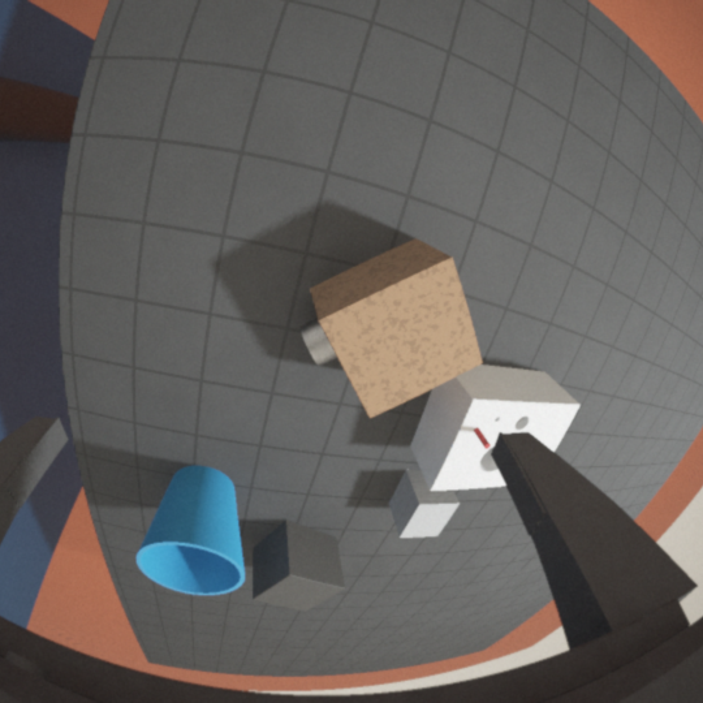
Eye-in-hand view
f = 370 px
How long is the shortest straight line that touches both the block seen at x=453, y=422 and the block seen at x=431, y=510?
roughly 2.6 cm

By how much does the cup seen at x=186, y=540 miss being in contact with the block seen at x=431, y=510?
roughly 13.1 cm

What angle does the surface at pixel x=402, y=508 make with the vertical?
roughly 0 degrees

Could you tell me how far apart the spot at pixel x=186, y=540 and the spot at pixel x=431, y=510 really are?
roughly 18.4 cm

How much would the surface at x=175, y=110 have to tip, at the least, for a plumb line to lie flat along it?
roughly 90 degrees

